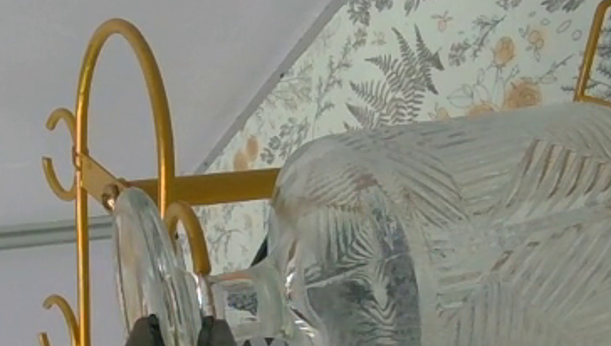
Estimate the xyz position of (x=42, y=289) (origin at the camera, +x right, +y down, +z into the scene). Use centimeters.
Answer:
(-39.0, 17.2, 102.8)

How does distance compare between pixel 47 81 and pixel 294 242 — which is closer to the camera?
pixel 294 242

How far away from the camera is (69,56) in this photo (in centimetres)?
66.5

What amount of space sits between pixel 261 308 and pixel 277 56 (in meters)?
0.644

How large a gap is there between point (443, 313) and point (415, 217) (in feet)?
0.062

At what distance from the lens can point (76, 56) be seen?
0.668 metres

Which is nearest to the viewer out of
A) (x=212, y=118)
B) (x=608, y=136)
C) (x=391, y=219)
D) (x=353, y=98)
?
(x=391, y=219)

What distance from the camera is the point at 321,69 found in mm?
722

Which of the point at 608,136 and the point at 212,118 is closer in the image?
the point at 608,136

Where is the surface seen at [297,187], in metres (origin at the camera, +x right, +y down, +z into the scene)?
(-0.002, 0.003, 0.160)

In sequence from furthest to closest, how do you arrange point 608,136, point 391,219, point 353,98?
point 353,98, point 608,136, point 391,219

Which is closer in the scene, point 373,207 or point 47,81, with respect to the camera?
point 373,207

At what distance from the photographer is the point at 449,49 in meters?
0.575

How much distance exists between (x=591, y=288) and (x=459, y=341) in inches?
1.23

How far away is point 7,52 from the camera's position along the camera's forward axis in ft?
2.073

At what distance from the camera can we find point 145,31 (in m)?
0.665

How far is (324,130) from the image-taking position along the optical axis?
0.722 meters

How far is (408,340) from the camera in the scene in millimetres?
141

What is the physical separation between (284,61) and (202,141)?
19.3 cm

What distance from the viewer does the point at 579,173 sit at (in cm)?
16.0

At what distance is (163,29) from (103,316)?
1.800 feet

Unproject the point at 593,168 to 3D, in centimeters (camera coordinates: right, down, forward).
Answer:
(5.8, 0.0, 16.1)

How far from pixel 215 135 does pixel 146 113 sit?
0.411ft
